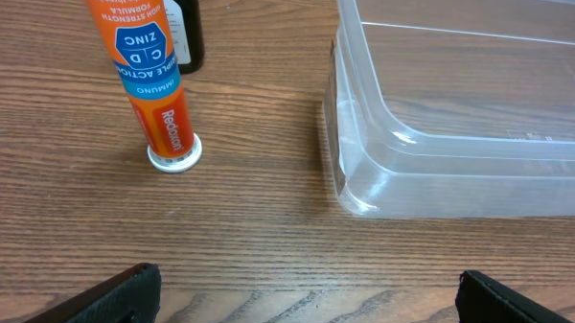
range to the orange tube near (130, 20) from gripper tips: 11.5 centimeters
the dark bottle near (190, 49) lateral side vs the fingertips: left
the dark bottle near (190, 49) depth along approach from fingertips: 17.9 centimeters
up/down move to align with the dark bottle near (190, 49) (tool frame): 5.2 centimeters up
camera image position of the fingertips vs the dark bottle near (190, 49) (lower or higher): lower
